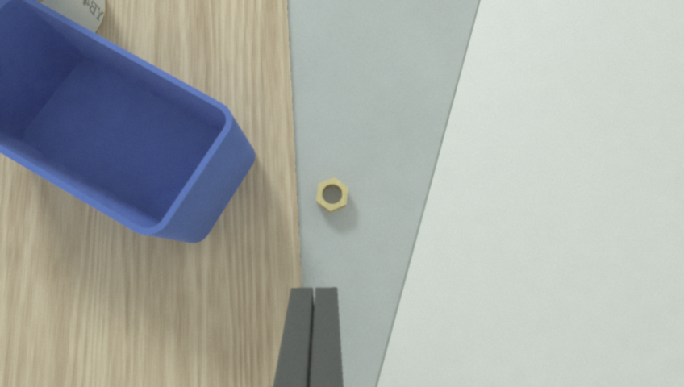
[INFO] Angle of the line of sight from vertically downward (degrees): 11 deg
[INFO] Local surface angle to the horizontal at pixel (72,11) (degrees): 90 deg
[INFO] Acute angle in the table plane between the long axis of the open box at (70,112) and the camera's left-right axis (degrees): 29 deg
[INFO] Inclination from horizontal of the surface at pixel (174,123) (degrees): 0 deg
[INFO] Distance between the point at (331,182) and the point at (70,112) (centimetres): 17.8 cm
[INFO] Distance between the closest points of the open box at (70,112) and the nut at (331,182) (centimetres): 4.6 cm
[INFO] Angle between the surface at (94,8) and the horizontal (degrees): 90 deg
